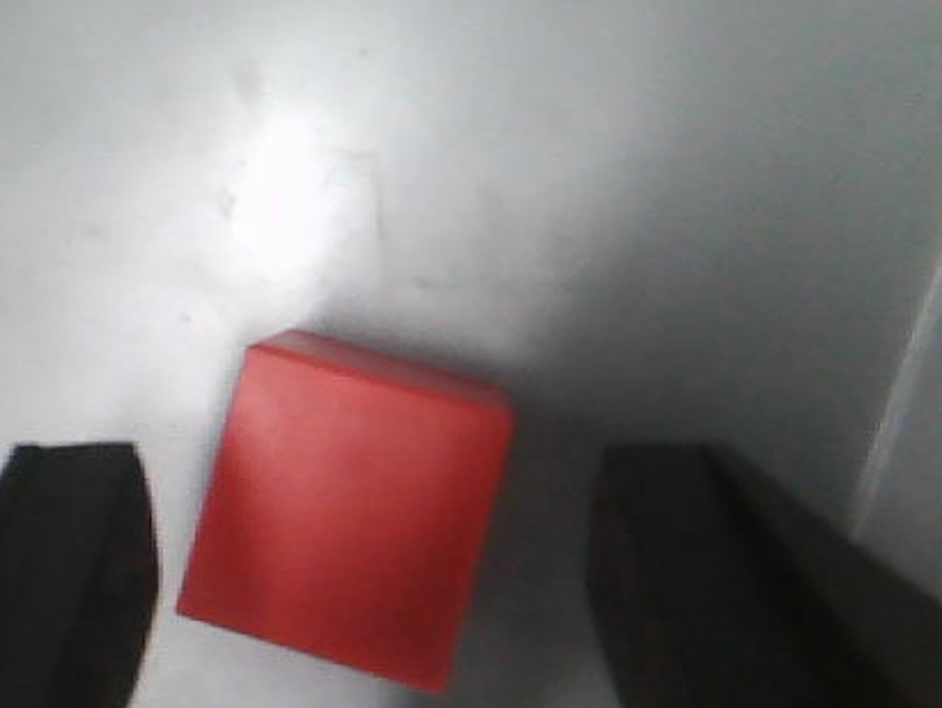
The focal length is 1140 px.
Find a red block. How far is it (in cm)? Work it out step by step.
Position in the image: (338, 543)
Edge pixels: (214, 469), (480, 542)
Size in the image = √((480 − 214)² + (542 − 469)²) = 276 px
Physical size ≈ 3.6 cm
Distance = focal length × physical size ÷ size in the image = 1140 × 3.6 ÷ 276 = 14.9 cm
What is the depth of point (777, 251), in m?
0.181
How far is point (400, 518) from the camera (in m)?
0.147
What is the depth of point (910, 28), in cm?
17.9
